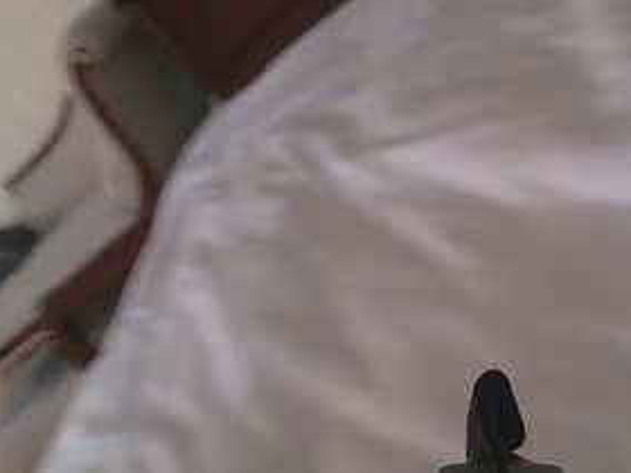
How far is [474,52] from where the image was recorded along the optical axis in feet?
2.917

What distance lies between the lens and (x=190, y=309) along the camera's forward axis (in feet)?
3.317

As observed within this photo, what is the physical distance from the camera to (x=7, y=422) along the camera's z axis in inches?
153.02

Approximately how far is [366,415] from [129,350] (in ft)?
1.827

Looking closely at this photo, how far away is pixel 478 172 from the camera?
2.302 feet

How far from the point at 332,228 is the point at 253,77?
2349 mm

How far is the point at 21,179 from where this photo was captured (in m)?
3.921

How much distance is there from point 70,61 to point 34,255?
3.700ft

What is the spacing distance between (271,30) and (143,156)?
1.978 feet

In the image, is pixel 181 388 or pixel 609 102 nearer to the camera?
pixel 609 102

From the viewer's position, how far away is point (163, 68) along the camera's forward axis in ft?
10.955

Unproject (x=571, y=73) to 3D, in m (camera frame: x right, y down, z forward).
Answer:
(0.205, -0.132, 0.694)

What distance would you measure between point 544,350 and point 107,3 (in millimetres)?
2827

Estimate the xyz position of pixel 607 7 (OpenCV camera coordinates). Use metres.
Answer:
(0.244, -0.193, 0.720)

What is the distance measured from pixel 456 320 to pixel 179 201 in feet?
2.979

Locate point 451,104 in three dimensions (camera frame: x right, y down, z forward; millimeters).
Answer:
(129, -124, 828)

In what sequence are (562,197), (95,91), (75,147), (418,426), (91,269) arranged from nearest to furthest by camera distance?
(418,426) < (562,197) < (91,269) < (95,91) < (75,147)

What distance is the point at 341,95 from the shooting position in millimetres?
1138

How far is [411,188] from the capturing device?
0.801 m

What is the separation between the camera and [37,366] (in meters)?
4.141

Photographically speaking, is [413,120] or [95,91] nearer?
[413,120]

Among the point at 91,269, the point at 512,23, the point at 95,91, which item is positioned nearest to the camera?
the point at 512,23

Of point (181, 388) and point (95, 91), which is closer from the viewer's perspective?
point (181, 388)
